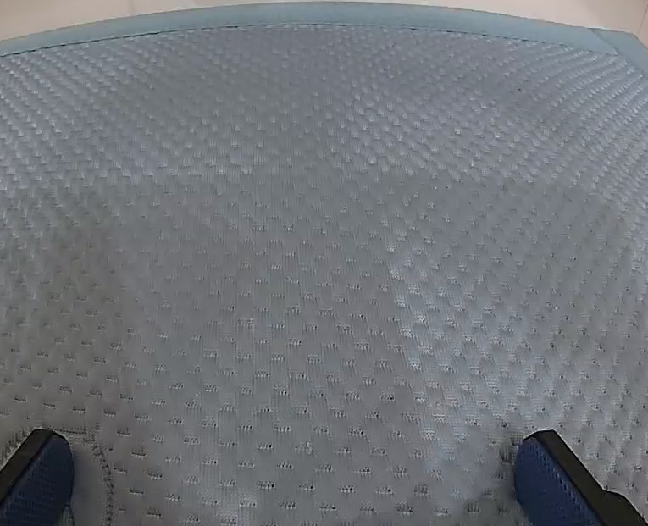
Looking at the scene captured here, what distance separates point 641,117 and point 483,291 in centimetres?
14.0

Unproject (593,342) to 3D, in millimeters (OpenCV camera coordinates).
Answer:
(72, 20, 125)

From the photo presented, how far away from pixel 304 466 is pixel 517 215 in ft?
0.318

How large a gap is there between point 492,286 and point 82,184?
125 mm

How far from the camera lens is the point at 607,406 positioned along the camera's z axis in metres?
0.113

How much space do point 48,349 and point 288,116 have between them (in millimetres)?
108

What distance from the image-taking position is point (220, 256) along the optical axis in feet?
0.445

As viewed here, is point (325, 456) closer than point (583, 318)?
Yes

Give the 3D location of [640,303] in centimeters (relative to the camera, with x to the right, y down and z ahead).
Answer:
(9.4, 1.1, 13.4)

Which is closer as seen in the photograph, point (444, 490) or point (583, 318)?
point (444, 490)

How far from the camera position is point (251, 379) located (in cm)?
11.5

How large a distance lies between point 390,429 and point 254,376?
0.107 feet

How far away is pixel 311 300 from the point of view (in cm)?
12.9

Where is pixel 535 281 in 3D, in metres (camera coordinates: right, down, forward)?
(0.058, 0.005, 0.136)

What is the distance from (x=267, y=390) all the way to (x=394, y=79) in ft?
0.441

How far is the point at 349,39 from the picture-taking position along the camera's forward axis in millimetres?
215

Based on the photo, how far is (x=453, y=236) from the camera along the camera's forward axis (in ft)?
0.472

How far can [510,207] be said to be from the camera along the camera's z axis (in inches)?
6.02

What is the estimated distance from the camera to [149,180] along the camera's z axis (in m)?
0.152

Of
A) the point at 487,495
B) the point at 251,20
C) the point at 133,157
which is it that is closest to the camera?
the point at 487,495

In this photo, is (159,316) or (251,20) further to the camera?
(251,20)

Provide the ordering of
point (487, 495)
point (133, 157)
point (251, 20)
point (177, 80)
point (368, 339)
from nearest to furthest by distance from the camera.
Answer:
point (487, 495) → point (368, 339) → point (133, 157) → point (177, 80) → point (251, 20)

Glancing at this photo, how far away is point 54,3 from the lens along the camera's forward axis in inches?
10.93
